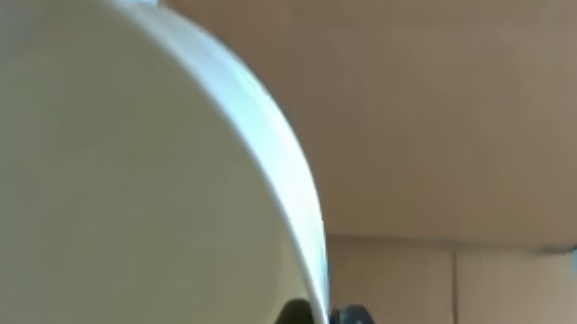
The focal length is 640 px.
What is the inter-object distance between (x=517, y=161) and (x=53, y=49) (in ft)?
3.202

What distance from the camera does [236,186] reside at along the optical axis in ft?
0.408

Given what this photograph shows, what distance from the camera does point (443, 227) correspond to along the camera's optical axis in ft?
4.142

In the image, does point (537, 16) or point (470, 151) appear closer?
point (537, 16)

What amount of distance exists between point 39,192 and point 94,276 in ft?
0.066

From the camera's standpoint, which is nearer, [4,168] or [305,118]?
[4,168]

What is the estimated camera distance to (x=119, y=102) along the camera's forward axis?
0.125m

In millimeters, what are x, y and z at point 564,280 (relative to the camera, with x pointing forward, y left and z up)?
(1281, -562, -239)

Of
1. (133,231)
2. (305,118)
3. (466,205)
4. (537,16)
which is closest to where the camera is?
(133,231)

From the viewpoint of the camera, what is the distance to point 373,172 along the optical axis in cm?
107.6

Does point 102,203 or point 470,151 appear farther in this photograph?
point 470,151

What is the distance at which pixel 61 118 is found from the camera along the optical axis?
128 millimetres

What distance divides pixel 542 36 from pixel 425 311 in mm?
685

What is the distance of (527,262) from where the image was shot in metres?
1.294

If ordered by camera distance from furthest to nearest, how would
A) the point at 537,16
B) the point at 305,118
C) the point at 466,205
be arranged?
the point at 466,205 → the point at 305,118 → the point at 537,16

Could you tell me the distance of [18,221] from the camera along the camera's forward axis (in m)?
0.134

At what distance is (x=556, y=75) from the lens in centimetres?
79.8

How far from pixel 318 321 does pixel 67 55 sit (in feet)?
0.243

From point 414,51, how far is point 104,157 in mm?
691

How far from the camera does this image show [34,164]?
131 millimetres

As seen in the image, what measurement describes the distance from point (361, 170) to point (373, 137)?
111 mm

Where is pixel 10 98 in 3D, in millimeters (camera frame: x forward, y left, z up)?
(129, 55, 13)

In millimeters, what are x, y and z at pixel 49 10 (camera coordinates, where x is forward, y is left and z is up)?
(120, 45, 29)
